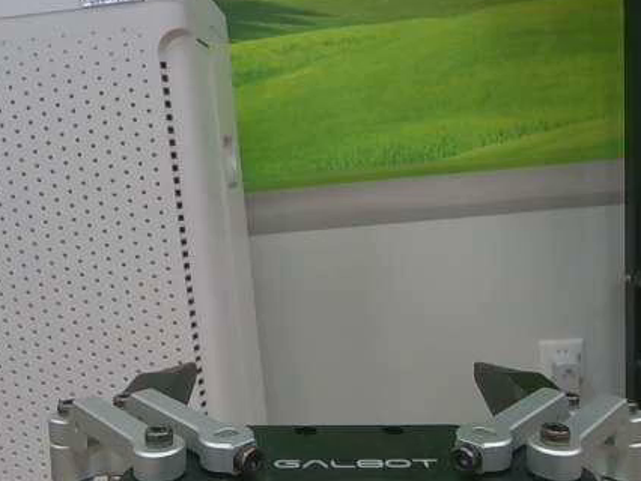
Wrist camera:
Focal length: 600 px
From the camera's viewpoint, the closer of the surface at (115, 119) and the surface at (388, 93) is the surface at (115, 119).
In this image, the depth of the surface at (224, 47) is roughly 86.2 centimeters.
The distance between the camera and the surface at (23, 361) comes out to 69.0 centimeters.
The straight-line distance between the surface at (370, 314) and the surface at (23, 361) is 66.1 centimeters.
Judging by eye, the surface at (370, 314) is 117.3 centimeters from the camera.
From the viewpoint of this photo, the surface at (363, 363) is 119.1 centimeters away.
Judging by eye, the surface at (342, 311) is 117.4 centimeters from the camera.
